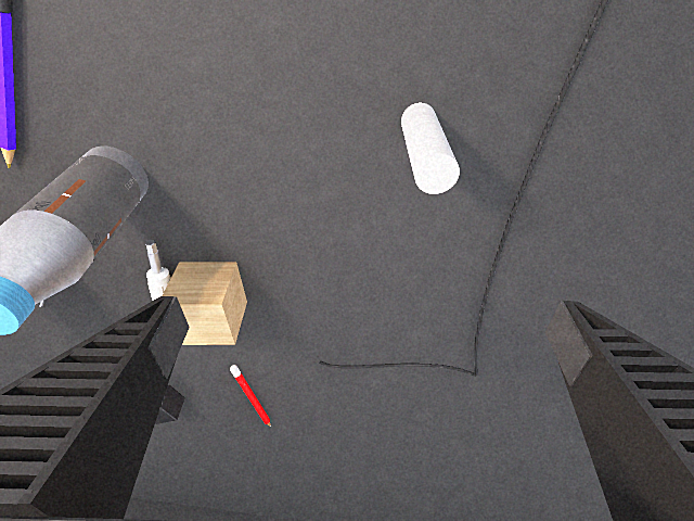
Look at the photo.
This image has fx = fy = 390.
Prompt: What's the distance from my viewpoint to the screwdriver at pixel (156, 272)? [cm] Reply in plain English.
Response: It's 33.9cm away.

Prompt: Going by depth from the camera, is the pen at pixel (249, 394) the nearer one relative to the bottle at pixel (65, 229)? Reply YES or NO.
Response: NO

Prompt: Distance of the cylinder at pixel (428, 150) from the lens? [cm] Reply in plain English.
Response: The depth is 20.4cm.

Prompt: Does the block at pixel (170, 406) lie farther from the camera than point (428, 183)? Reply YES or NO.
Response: YES

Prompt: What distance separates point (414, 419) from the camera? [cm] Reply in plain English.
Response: That's 52.8cm.

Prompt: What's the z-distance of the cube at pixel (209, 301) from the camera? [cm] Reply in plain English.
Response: Close to 31.2cm.

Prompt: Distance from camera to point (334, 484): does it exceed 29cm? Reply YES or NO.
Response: YES

